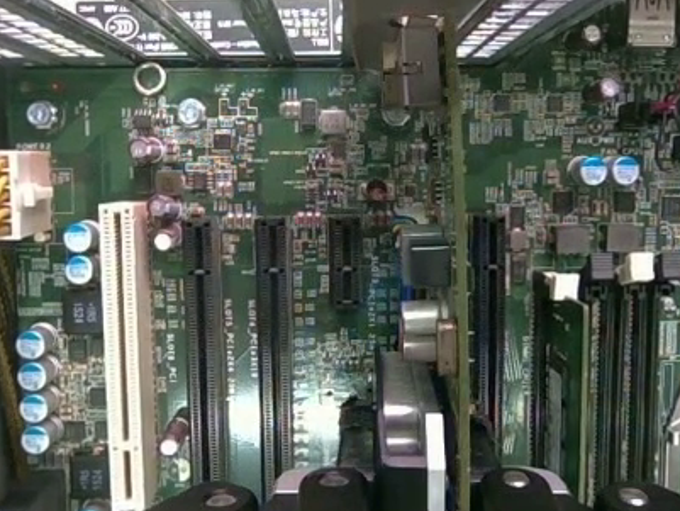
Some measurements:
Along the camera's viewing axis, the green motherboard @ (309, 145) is 19 cm out.
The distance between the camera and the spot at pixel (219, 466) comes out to 20 cm.
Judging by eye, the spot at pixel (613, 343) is 20 cm from the camera.
